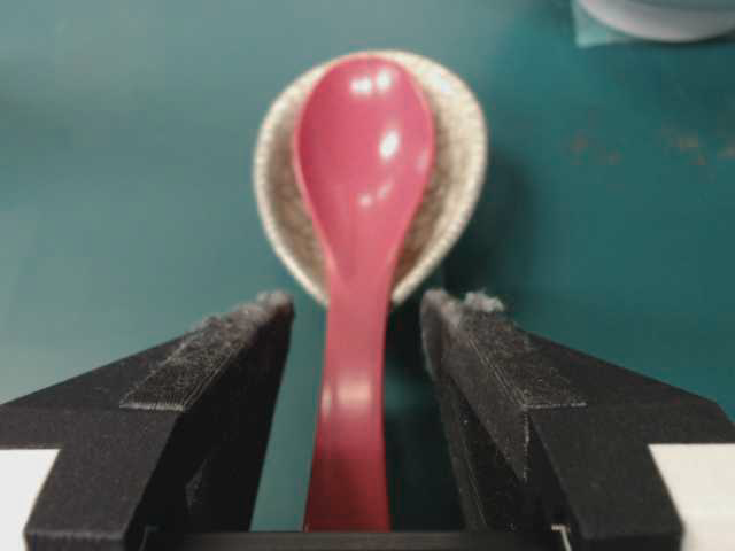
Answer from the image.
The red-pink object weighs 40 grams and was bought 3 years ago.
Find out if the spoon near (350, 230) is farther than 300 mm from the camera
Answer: no
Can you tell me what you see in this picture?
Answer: A glossy red-pink spoon lies face down over a small speckled beige dish on a teal surface, with its handle between my two dark gripper fingers.
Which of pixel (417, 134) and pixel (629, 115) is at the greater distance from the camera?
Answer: pixel (629, 115)
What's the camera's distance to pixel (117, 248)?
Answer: 226 mm
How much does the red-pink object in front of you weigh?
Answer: 40 grams
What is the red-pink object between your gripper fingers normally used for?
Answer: Eating or serving food
